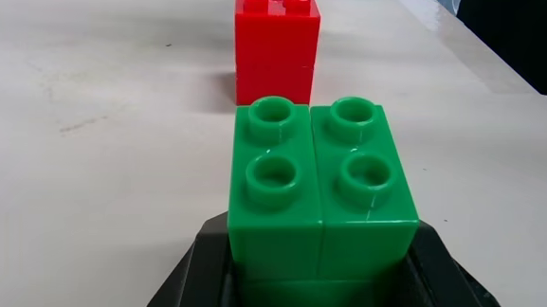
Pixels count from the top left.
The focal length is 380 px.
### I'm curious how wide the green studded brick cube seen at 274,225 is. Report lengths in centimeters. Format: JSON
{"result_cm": 1.5}

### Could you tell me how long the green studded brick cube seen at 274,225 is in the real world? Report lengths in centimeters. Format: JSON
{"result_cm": 3.6}

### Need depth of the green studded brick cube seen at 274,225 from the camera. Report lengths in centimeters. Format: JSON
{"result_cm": 6.0}

